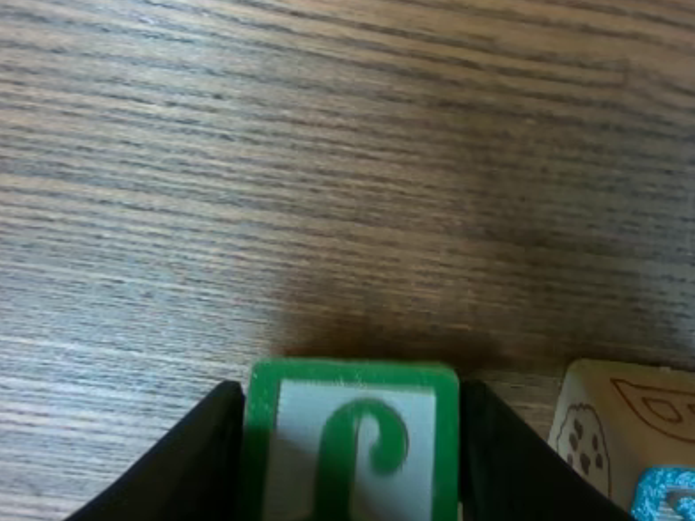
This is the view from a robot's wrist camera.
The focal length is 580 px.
The arm's lateral step to align the jaws with the cube at pixel x=656, y=435 is 5 cm right.
